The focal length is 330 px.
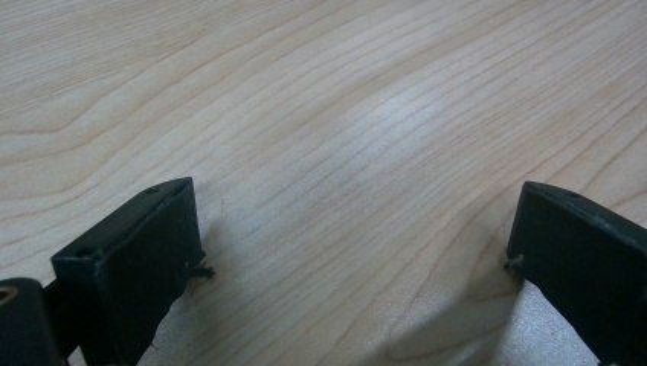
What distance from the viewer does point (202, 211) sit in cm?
10.0

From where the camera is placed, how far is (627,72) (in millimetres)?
125

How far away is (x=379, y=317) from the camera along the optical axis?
87mm

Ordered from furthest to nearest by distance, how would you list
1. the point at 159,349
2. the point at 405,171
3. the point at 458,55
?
1. the point at 458,55
2. the point at 405,171
3. the point at 159,349

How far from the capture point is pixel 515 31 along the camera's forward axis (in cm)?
13.4

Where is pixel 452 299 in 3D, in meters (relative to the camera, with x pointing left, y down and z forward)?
(-0.035, 0.032, 0.089)

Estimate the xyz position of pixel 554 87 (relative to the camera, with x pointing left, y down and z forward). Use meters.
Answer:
(-0.086, -0.035, 0.121)

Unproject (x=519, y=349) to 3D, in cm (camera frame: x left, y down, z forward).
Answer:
(-5.1, 4.3, 8.4)

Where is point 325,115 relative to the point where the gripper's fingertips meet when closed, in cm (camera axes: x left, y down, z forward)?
(0.9, -3.0, 0.3)

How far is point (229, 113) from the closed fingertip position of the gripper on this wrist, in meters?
0.053

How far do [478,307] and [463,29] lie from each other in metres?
0.107

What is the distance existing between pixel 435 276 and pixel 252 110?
0.262 ft

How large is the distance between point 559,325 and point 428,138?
0.211ft

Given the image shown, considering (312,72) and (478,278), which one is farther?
(312,72)

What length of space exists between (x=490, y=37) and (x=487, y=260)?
9.2 centimetres

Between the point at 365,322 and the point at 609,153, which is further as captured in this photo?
the point at 609,153

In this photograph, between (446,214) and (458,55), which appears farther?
(458,55)

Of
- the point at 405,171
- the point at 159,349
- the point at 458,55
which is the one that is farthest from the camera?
the point at 458,55

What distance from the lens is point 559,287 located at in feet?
0.235

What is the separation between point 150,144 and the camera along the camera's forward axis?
11.0 cm

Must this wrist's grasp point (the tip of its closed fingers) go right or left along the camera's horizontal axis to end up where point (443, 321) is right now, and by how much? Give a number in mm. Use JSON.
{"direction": "right", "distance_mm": 21}

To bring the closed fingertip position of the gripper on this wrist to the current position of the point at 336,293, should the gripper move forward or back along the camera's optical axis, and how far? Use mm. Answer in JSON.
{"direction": "back", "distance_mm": 23}

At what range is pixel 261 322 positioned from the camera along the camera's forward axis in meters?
0.087

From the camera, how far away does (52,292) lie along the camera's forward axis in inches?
2.08

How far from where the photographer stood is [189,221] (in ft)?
0.260

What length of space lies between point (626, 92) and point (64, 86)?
0.678 feet
